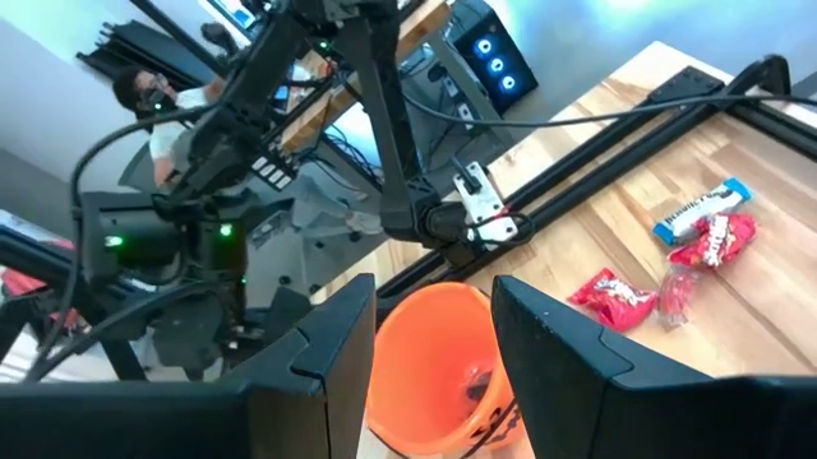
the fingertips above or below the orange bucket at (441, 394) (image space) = above
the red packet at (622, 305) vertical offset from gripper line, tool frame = 17 cm down
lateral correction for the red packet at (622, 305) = 21 cm to the right
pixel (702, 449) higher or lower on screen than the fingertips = lower
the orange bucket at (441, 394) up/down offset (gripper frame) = 30 cm down
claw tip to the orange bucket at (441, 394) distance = 42 cm
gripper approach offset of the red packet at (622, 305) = 27 cm
